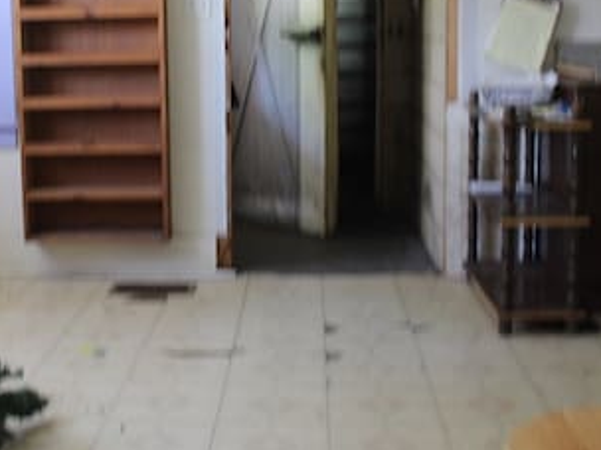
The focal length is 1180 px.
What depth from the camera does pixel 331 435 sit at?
3061mm

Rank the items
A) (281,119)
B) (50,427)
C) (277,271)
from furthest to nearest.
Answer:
(281,119), (277,271), (50,427)

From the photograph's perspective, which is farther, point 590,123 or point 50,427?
point 590,123

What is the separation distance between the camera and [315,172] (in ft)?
19.0

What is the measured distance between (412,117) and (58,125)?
2181 mm

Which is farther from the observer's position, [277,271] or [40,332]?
[277,271]

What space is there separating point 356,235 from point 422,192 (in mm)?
382

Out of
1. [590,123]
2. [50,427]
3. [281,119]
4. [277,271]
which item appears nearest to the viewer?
[50,427]

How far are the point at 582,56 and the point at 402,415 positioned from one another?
1.88 metres

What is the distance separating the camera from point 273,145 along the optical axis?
6.01m

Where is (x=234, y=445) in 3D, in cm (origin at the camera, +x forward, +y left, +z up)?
(298, 17, -55)

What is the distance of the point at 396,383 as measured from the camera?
349 cm

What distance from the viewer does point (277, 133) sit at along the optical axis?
5977mm

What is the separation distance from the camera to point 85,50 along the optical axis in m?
4.68

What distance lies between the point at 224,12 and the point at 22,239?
49.5 inches

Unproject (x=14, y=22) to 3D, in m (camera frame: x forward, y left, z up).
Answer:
(4.57, 1.13, 0.80)

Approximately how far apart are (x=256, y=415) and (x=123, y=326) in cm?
103

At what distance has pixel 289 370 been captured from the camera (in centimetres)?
361

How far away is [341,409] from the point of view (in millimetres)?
3259

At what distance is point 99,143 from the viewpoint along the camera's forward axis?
15.5 feet

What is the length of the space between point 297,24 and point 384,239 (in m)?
1.14

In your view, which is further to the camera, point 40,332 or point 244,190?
point 244,190

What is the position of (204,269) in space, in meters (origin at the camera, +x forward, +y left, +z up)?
(4.84, 0.39, -0.18)
